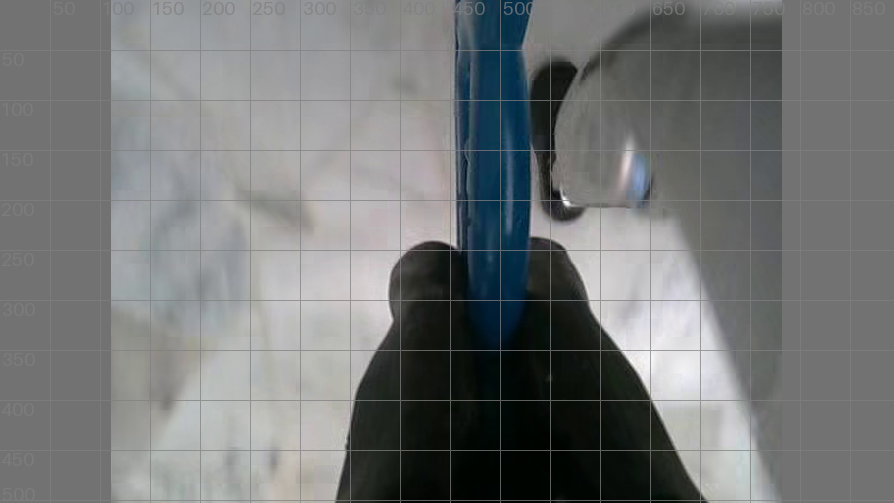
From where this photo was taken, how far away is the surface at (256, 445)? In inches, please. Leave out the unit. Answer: 28.8
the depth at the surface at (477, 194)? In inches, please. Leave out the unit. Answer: 2.7
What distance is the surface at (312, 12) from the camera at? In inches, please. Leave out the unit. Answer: 22.1
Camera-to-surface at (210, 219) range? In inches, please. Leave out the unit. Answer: 25.4
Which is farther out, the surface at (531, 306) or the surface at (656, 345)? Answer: surface at (656, 345)
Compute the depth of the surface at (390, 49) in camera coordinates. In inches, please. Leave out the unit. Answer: 22.2
